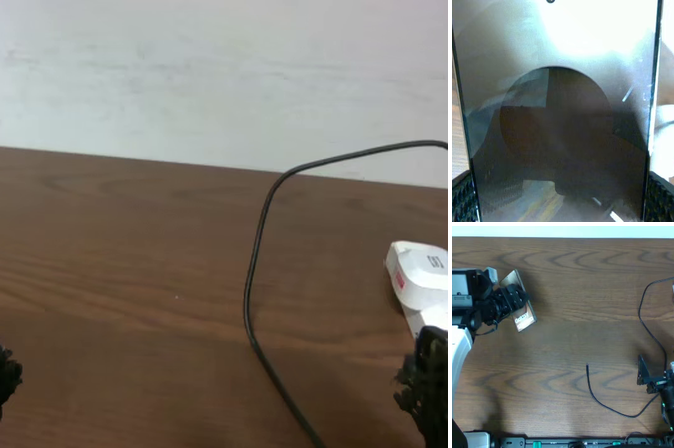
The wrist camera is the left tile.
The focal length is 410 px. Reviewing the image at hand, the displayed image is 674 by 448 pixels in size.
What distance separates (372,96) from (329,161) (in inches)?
4.01

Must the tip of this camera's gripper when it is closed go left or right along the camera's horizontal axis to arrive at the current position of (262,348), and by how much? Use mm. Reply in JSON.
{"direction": "right", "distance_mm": 35}

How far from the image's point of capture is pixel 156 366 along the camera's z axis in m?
0.295

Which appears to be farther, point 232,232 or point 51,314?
point 232,232

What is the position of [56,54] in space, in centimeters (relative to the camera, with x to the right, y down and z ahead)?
(-24.2, -24.6, 56.6)

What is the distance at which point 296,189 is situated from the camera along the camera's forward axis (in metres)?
0.559

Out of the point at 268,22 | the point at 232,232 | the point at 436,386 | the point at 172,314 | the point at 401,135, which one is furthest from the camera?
the point at 401,135

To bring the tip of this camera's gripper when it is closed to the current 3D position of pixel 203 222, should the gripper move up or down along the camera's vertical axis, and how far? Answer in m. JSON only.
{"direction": "up", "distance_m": 0.037}

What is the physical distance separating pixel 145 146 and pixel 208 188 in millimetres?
148

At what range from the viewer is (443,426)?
0.086 meters

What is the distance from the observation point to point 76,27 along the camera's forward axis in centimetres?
54.6

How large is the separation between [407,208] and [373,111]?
14.5cm

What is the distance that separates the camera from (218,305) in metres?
0.355

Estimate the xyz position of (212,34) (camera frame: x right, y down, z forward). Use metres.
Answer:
(-0.016, -0.253, 0.535)

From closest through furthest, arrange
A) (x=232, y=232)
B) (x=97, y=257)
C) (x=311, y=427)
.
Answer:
(x=311, y=427), (x=97, y=257), (x=232, y=232)

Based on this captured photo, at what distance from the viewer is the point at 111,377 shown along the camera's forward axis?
28.4cm

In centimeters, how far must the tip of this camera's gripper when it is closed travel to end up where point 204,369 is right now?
21.3

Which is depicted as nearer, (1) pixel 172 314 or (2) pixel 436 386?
(2) pixel 436 386

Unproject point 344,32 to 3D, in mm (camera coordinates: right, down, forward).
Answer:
(152, -243, 520)

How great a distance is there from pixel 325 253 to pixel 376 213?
4.71 inches

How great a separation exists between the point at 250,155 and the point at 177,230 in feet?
0.716

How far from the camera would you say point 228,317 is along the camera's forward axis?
0.341m

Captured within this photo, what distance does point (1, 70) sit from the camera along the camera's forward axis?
0.587 metres

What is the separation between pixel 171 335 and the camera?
1.056ft

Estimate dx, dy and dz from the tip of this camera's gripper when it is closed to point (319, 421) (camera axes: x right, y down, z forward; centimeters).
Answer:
(6.7, 9.3, 17.0)

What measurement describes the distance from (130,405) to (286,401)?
0.105m

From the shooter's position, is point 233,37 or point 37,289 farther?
point 233,37
